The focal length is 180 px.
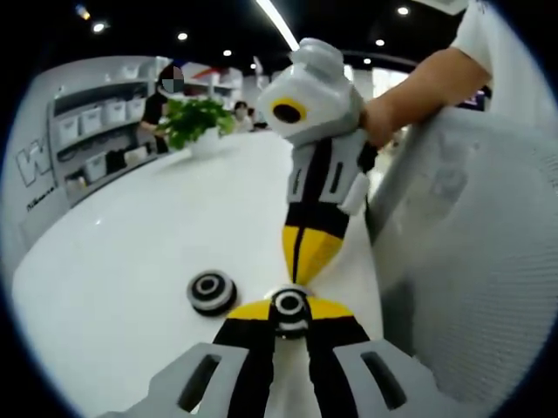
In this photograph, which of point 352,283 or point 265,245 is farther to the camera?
point 265,245

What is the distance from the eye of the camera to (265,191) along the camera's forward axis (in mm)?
354

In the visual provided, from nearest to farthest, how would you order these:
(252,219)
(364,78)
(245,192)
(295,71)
1. (295,71)
2. (252,219)
3. (245,192)
4. (364,78)

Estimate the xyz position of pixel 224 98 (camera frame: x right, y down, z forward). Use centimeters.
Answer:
(-134.7, -254.2, 335.5)

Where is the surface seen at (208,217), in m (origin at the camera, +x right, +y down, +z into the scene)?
(-0.122, 0.005, 0.278)

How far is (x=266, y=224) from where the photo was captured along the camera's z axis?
251mm

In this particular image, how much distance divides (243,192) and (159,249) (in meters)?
0.198

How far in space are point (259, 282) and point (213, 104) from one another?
768mm

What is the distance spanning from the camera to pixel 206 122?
0.645 m

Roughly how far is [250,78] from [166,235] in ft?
18.051

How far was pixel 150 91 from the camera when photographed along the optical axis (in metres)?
1.451

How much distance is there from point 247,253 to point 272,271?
40 millimetres

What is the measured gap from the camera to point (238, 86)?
3711 mm

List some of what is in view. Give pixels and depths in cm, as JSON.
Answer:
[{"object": "wheel", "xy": [290, 301], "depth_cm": 12.5}]

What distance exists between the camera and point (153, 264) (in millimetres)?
182

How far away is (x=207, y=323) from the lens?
124 mm

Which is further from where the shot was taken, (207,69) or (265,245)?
(207,69)

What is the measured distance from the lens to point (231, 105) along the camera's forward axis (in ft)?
11.921
